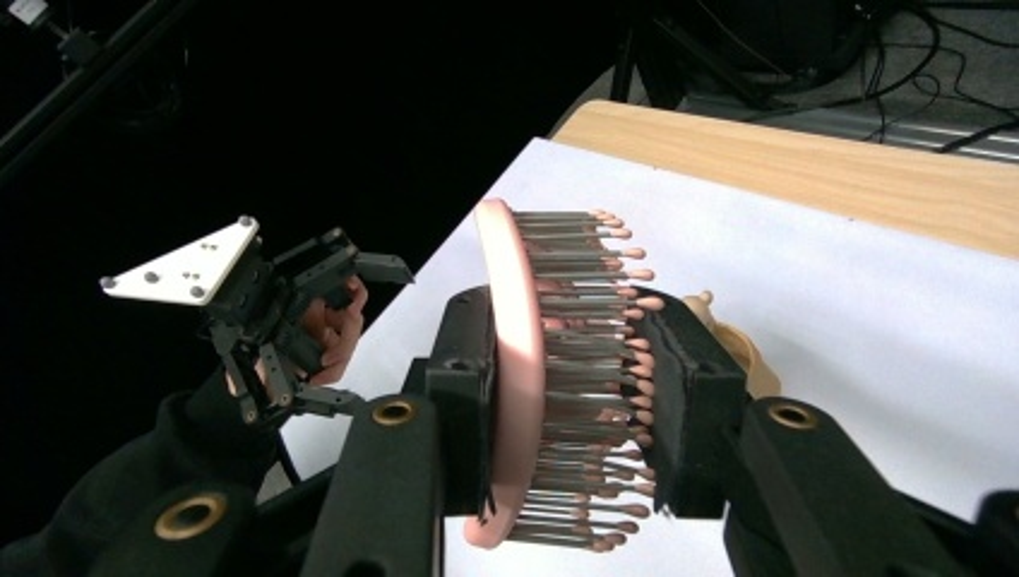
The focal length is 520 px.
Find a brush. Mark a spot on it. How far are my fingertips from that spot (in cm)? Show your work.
Where the fingertips would meet: at (550, 318), depth ≈ 11.2 cm
Brush: at (575, 417), depth ≈ 9.0 cm
Ahead = object depth - fingertip depth = 9.0 - 11.2 = -2.2 cm
Right of the fingertips ≈ 0.3 cm
Down from the fingertips ≈ 1.6 cm
Straight-line distance = √(ahead² + right² + down²) = √((-2.2)² + 0.3² + 1.6²) = 2.7 cm
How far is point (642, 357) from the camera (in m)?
0.090
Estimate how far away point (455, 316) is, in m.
0.089
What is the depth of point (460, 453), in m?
0.075
